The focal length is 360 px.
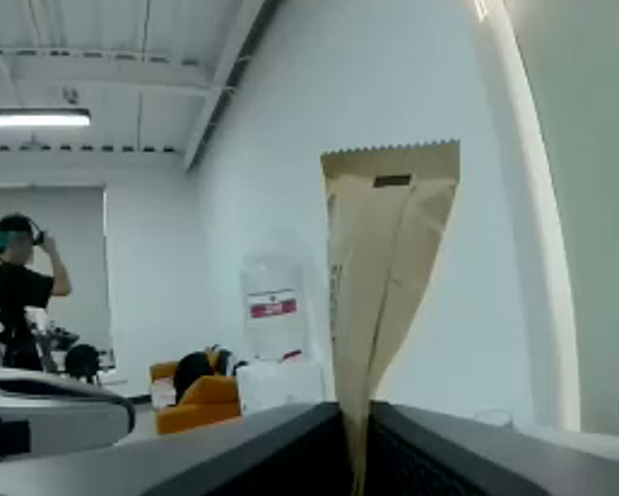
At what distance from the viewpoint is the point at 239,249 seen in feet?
8.834

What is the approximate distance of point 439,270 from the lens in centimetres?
87.2

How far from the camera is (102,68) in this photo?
7.820ft

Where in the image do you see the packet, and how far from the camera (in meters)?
(376,278), 0.111 meters

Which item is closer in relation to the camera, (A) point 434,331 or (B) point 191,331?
(A) point 434,331

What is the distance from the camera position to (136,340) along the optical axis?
12.977 ft

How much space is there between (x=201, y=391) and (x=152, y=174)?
3.160 m

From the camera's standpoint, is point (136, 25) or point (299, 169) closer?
point (299, 169)

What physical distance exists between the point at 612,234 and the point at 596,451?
0.431 metres

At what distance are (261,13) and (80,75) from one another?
141.0 centimetres

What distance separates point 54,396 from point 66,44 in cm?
294.5

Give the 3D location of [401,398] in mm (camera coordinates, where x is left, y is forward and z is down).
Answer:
(-266, 1031, 457)

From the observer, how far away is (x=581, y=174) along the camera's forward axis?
655 millimetres

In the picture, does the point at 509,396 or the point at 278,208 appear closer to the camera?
the point at 509,396

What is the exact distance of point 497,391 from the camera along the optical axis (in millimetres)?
714

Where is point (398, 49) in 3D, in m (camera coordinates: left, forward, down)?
(-0.255, 0.970, -0.595)

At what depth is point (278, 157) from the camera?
6.212 feet

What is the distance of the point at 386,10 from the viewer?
1010 mm
